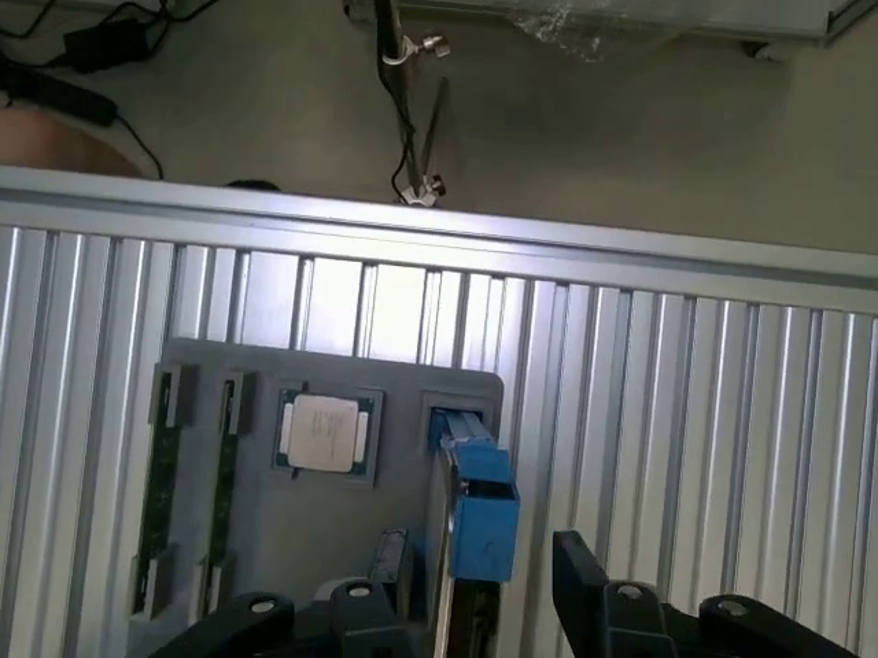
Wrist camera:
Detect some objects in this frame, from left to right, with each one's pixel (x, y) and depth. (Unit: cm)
- black power adapter: [114, 43], 114.2 cm
- gray plastic board: [288, 535], 31.8 cm
- metal stand pole: [390, 40], 39.2 cm
- blue connector: [487, 503], 16.8 cm

